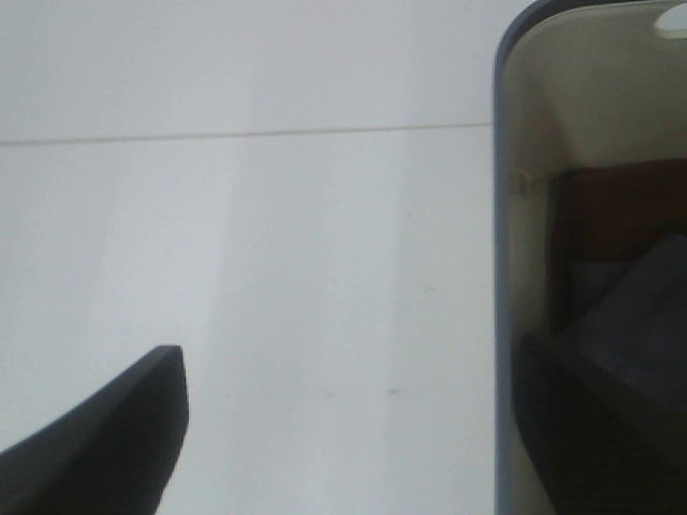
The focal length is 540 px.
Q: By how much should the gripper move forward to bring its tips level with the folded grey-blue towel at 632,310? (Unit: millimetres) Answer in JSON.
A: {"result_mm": 215}
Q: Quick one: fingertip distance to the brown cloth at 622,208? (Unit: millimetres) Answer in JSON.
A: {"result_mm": 341}
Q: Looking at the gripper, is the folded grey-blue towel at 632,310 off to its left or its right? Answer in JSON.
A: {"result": "right"}
